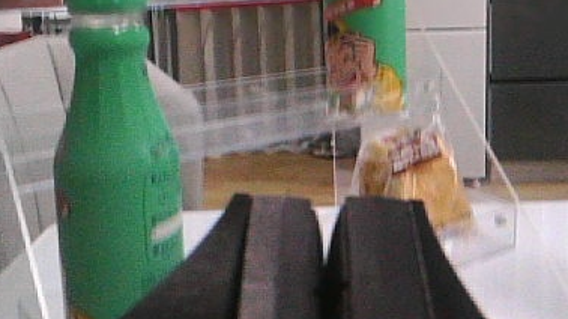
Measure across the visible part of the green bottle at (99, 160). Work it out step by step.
Actual size: about 6.2 cm
Opposite edges: (55, 163), (178, 156)
Apparent size = sqrt((178 - 55)^2 + (163 - 156)^2) = 123 px
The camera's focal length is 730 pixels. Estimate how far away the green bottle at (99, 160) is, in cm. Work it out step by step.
Distance from the camera = focal length * actual size / apparent size = 730 * 6.2 / 123 = 36.8 cm
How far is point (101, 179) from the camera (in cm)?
37.4
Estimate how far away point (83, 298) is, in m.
0.387
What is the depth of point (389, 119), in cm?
58.1
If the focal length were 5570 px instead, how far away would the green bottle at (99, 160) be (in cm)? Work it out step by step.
Distance from the camera = focal length * actual size / apparent size = 5570 * 6.2 / 123 = 280.8 cm
